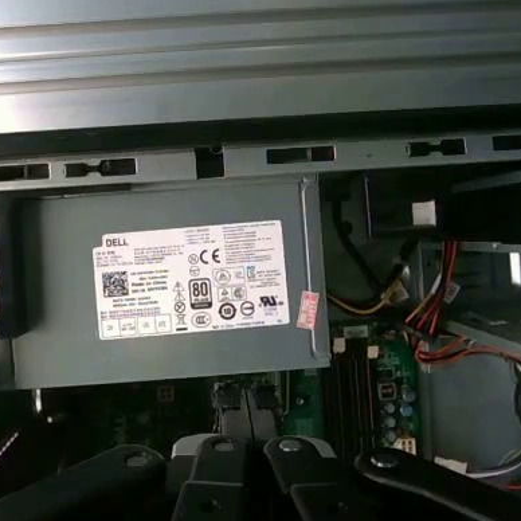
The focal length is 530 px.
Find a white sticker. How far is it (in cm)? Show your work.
Location: (203, 278)
Edge pixels: (96, 288), (284, 271)
Size in the image = √((284 - 96)² + (288 - 271)²) = 189 px
Actual size ≈ 7.7 cm
Depth = focal length × actual size / size in the image = 530 × 7.7 / 189 = 21.6 cm
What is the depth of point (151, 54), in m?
0.376
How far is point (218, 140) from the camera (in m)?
0.207
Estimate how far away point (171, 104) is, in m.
0.376
